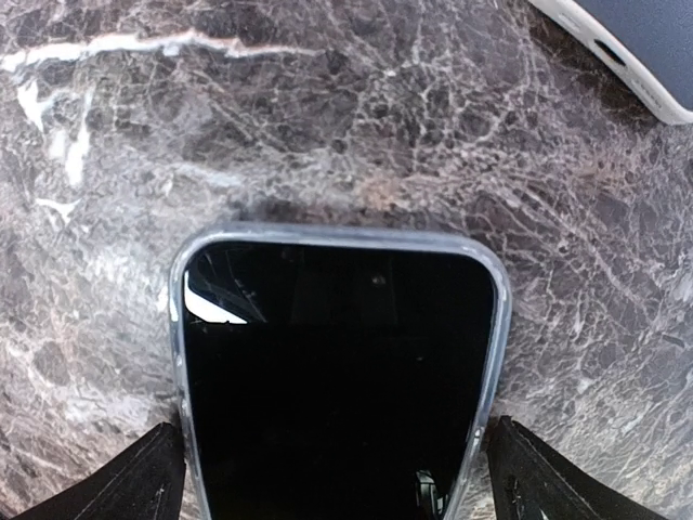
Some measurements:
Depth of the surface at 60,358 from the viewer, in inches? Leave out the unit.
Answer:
3.6
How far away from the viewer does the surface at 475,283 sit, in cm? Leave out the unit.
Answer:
7.5
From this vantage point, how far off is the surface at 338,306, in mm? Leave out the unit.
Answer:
77
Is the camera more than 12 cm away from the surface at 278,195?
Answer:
no
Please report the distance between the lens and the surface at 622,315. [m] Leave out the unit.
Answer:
0.088
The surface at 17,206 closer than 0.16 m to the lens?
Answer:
yes
